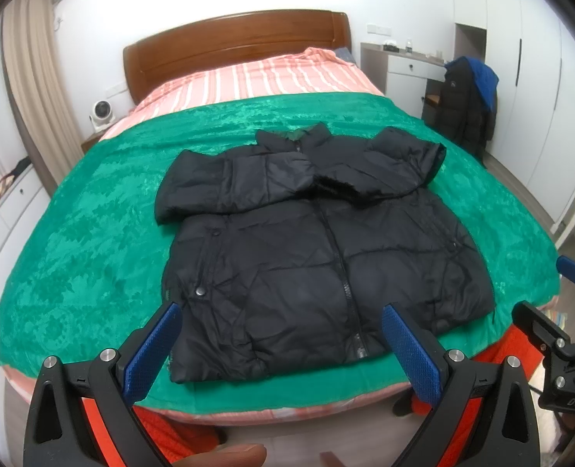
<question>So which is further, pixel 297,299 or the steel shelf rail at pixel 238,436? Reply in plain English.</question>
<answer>There isn't a steel shelf rail in this view.</answer>
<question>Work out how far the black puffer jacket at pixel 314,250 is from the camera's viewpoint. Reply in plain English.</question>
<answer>The black puffer jacket at pixel 314,250 sits about 13.2 inches away.</answer>
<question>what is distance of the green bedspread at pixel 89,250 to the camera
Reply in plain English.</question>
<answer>16.4 inches from the camera.</answer>
